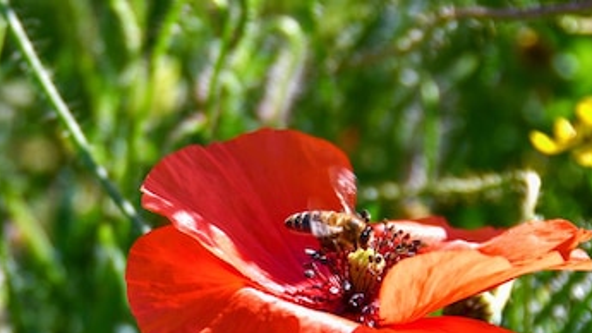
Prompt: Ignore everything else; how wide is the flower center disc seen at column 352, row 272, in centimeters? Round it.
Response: Just about 2 cm.

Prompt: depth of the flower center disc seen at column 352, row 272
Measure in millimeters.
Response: Looks like 365 mm.

